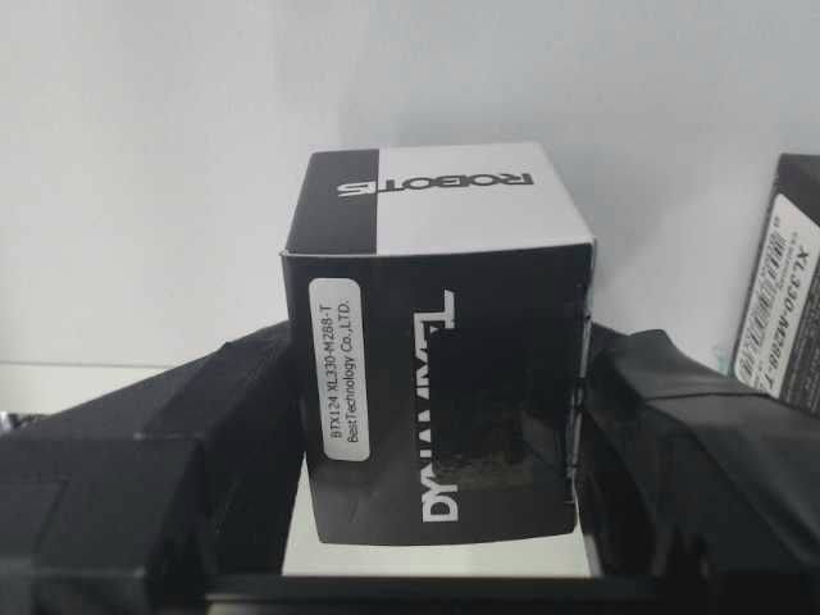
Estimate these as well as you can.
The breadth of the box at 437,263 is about 4.6 centimeters.
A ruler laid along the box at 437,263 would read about 7.5 centimeters.
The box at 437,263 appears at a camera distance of 12.3 centimeters.
